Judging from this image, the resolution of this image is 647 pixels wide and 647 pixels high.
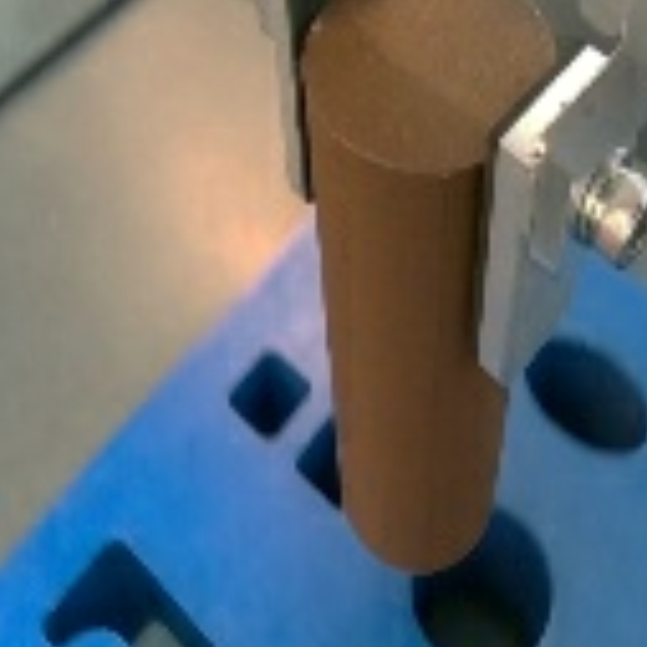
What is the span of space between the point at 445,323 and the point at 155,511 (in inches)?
6.12

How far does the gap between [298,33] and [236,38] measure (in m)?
0.35

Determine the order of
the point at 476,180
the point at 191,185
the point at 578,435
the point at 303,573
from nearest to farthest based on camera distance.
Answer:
1. the point at 476,180
2. the point at 303,573
3. the point at 578,435
4. the point at 191,185

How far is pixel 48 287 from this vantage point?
0.39 m

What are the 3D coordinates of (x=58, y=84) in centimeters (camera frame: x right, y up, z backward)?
(-14.7, 10.0, -46.3)

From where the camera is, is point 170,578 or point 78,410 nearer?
point 170,578

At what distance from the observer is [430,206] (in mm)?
115

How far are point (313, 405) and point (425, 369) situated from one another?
13.9cm

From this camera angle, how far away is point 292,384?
290mm

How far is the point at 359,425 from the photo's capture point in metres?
0.16

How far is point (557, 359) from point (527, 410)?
0.094ft

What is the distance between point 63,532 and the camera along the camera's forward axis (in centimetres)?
25.9

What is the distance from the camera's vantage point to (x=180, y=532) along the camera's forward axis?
256 mm

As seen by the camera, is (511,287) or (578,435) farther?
(578,435)

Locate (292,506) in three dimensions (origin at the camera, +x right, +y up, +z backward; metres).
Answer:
(-0.010, -0.045, -0.256)

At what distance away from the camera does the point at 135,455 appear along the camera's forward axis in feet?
0.89

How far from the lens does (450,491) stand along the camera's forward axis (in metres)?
0.17

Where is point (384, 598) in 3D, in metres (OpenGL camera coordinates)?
(0.019, -0.063, -0.237)

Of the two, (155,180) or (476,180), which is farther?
(155,180)

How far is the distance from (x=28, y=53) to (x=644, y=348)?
1.179ft

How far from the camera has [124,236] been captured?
1.311 ft

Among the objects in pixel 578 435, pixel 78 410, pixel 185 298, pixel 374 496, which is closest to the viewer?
pixel 374 496

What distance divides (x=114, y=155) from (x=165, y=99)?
0.04 m
